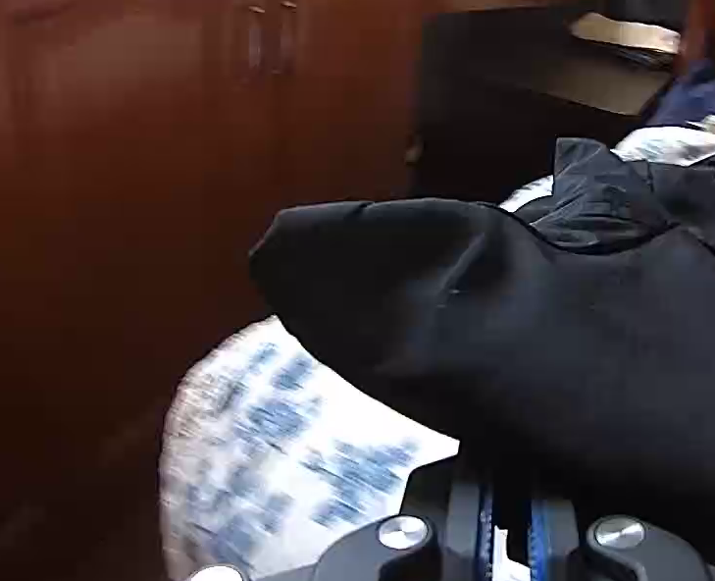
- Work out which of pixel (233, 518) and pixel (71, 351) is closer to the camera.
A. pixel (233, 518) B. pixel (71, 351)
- A
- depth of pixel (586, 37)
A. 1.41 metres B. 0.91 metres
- A
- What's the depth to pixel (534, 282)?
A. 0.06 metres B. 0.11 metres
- B
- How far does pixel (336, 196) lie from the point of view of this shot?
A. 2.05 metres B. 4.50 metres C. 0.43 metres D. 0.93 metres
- D
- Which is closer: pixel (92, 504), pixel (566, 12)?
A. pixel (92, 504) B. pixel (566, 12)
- A
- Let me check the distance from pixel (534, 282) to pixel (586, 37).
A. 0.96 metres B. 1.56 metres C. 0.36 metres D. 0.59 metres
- B
